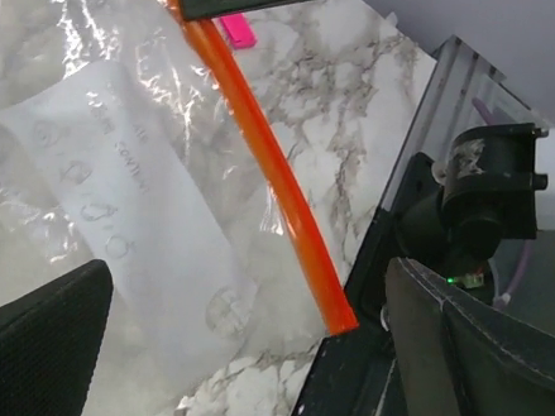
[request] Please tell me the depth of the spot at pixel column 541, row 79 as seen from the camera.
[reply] 26.9 in
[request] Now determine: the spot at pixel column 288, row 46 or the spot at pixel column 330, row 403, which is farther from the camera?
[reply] the spot at pixel column 288, row 46
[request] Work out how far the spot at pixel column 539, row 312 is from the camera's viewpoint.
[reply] 21.9 in
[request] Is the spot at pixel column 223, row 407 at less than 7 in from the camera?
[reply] nope
